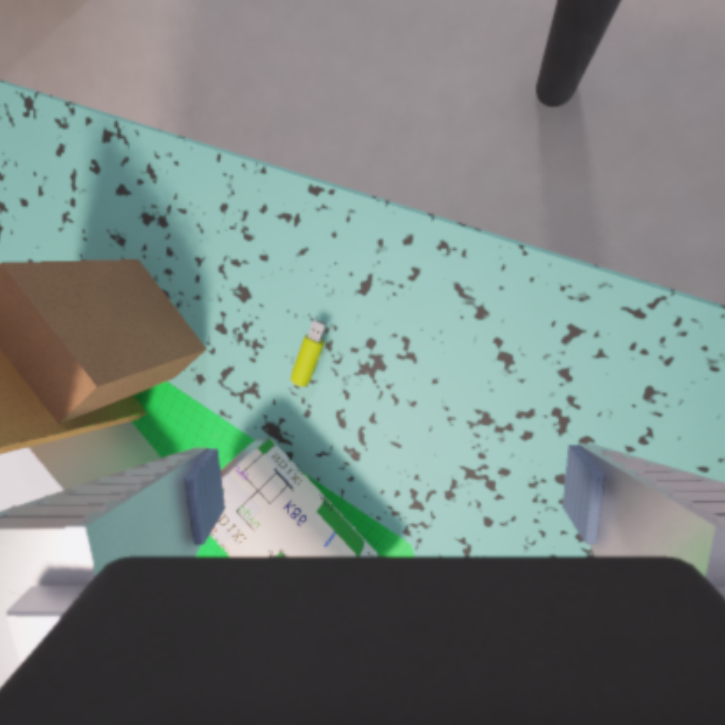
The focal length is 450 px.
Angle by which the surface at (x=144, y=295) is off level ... 90 deg
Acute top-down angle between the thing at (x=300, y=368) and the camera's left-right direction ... 68 deg
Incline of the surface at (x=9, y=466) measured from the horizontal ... 0 deg
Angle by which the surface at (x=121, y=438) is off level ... 90 deg
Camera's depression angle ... 69 deg
